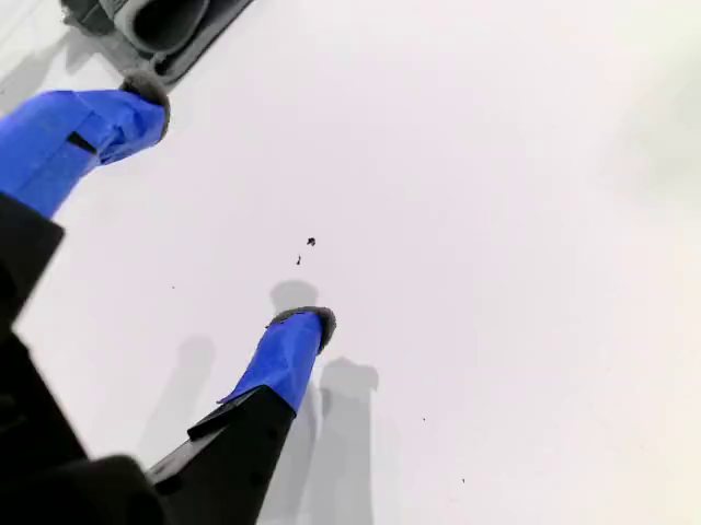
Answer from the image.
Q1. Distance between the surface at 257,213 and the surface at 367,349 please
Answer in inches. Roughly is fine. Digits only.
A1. 3

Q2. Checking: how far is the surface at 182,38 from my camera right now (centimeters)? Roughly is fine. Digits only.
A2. 25

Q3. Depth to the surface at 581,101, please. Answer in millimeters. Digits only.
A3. 148

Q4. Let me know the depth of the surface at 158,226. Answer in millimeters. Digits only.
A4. 226

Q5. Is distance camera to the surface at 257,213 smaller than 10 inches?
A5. yes

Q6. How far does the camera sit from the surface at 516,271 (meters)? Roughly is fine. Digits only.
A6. 0.14

